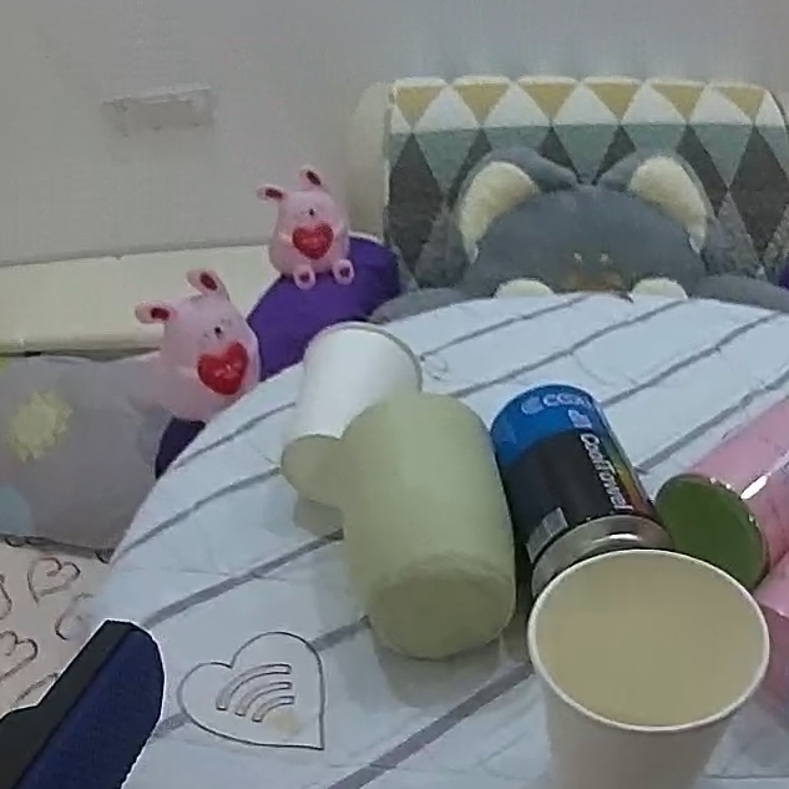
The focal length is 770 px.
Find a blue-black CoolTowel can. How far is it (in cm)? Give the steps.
Position in the image: (576, 494)
Endpoints: (508, 500), (628, 458)
Size in pixels = sqrt((628 - 508)^2 + (500 - 458)^2) = 127 px
Physical size ≈ 5.6 cm
Distance from the camera = focal length * physical size / size in pixels = 770 * 5.6 / 127 = 34.0 cm
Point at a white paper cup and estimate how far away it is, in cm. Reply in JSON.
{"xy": [646, 641], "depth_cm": 23.6}
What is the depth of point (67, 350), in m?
1.175
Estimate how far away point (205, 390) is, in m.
0.708
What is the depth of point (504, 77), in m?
1.227
